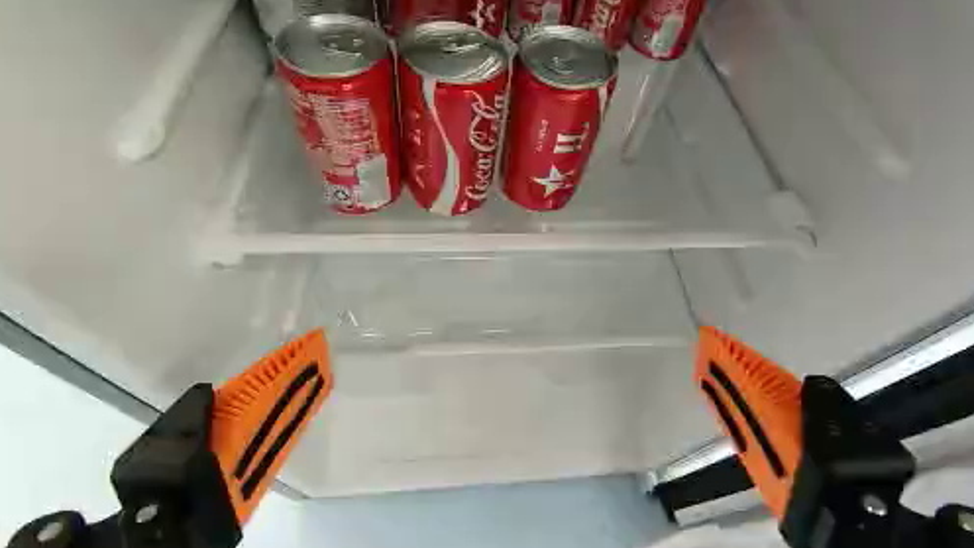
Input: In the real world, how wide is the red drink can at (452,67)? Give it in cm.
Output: 5.5 centimetres
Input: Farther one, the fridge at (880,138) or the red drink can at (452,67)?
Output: The fridge
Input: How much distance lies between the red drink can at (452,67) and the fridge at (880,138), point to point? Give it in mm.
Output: 252 millimetres
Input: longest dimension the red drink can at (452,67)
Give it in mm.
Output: 110 millimetres
